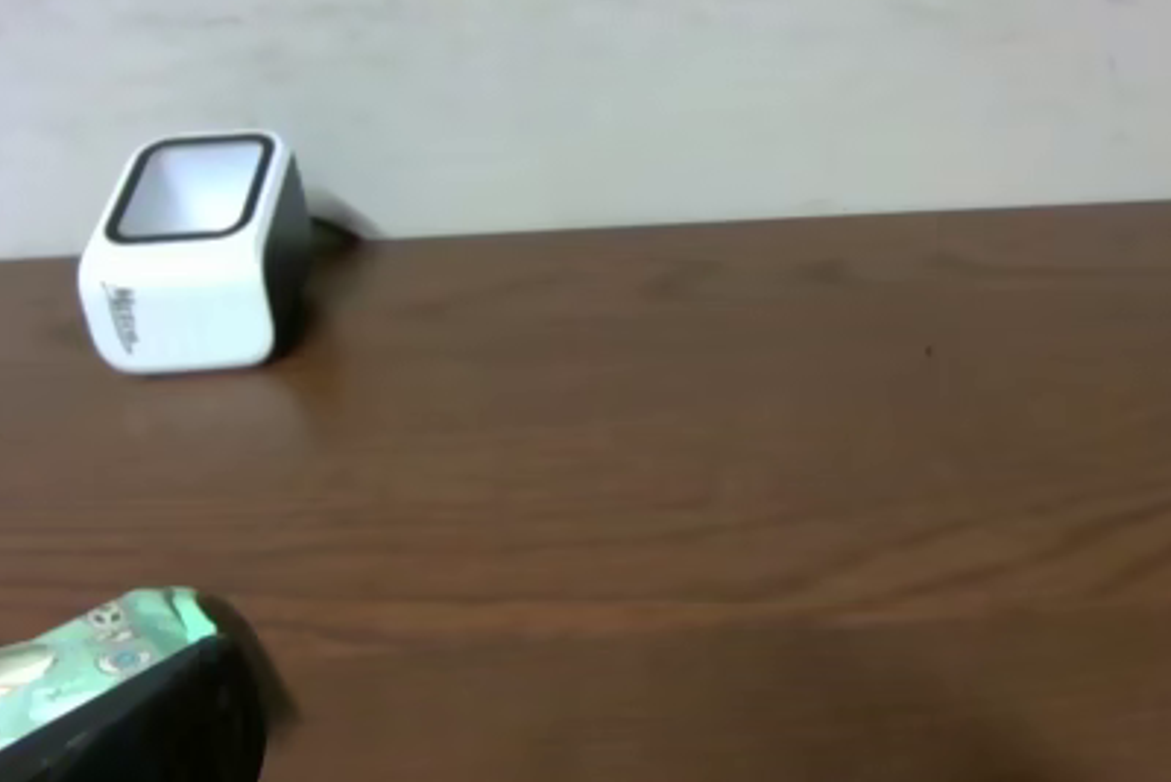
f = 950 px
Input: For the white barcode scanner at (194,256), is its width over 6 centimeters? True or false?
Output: true
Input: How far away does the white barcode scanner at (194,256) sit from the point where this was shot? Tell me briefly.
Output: From the lens, the white barcode scanner at (194,256) is about 0.437 meters away.
